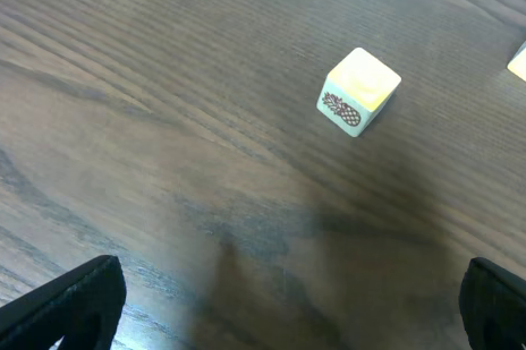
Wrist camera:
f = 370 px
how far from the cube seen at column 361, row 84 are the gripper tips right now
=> 0.115 m
